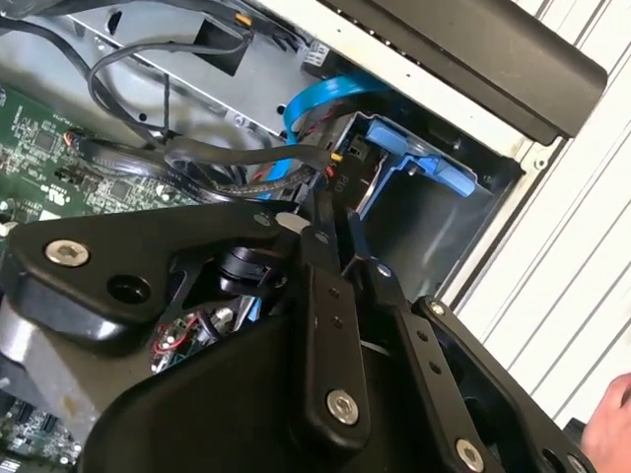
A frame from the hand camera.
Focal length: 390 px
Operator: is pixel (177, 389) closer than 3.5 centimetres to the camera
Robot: No
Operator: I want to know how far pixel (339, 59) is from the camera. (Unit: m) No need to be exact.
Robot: 0.15
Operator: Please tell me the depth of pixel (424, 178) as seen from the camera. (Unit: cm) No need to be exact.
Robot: 25
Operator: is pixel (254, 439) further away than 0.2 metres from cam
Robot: No
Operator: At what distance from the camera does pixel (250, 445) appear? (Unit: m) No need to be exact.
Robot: 0.06
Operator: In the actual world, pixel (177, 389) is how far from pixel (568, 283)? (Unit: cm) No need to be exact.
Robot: 37
